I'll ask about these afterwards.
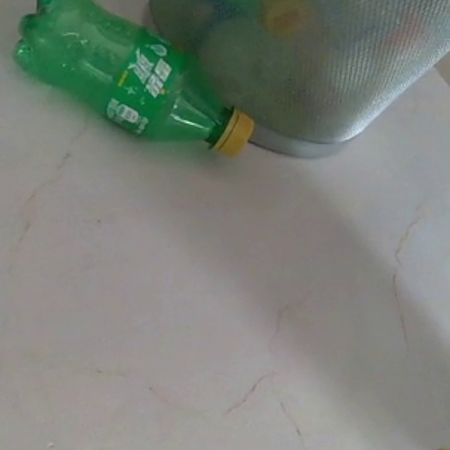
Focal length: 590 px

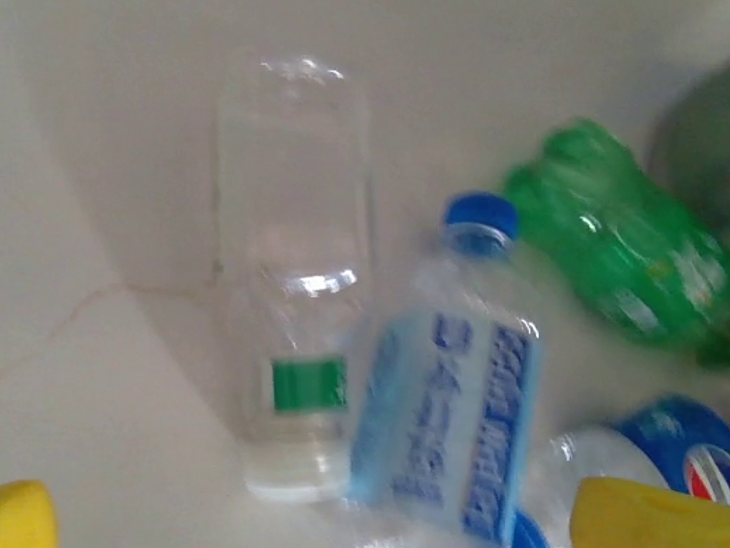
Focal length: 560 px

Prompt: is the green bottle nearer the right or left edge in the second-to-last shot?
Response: left

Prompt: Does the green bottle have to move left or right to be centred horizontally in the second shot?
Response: left

